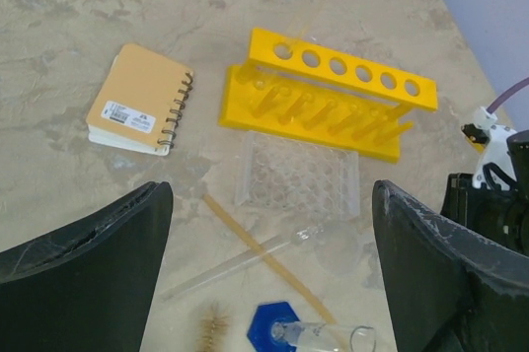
### In photo terms, if a rope tied to the spiral notebook is pulled leftwards, does the spiral notebook move toward the centre or away from the centre?
away from the centre

### Moving the spiral notebook which way, left or right, would make it less off-centre in the picture?
right

